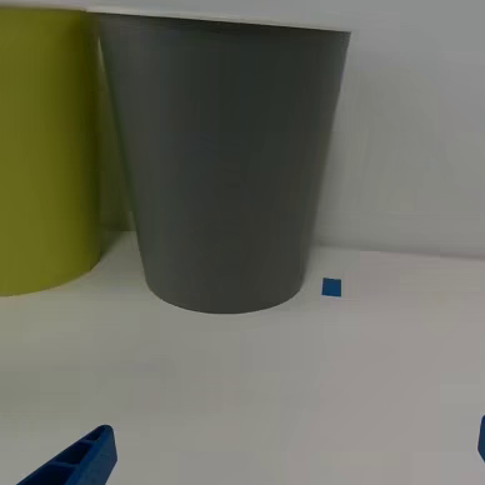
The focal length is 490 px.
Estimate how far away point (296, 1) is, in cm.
45.6
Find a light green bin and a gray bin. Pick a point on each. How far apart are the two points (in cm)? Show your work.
Light green bin: pixel (48, 148), depth ≈ 39.2 cm
Gray bin: pixel (226, 173), depth ≈ 36.7 cm
Offset across the image ≈ 15.0 cm
Depth offset = 39.2 − 36.7 = 2.5 cm
Total distance = √(offset across the image² + depth offset²) = √(15.0² + 2.5²) = 15.2 cm
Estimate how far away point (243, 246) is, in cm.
40.4
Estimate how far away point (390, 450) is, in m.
0.308
